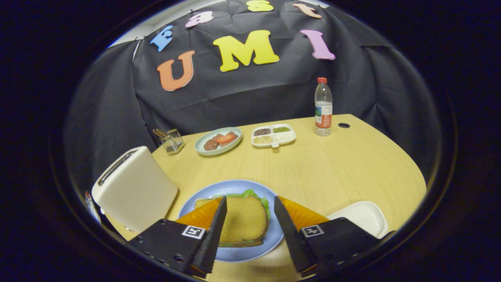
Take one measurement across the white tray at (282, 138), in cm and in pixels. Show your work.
Real size ≈ 16.3 cm
Edges: (251, 139), (294, 132)
Apparent size = √((294 − 251)² + (139 − 132)²) = 44 px
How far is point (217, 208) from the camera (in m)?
0.114
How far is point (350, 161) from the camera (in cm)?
26.6
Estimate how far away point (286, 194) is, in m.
0.228
